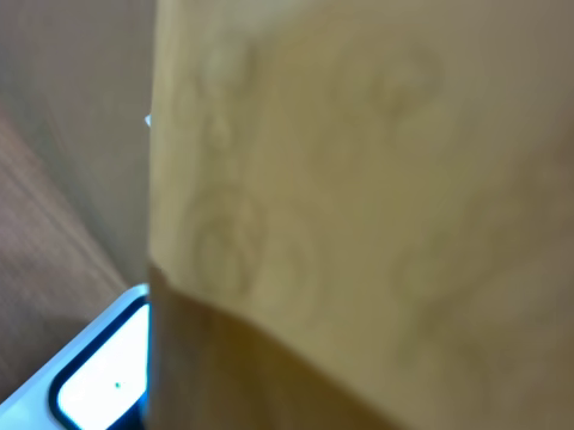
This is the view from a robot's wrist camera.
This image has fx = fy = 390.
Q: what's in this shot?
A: A blurry tan surface with faint swirly markings fills most of the view, with part of a pale-framed device with a bright panel at the lower left and a brown, wood-like surface behind it.
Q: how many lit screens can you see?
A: Just one
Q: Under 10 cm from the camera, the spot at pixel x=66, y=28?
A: No.
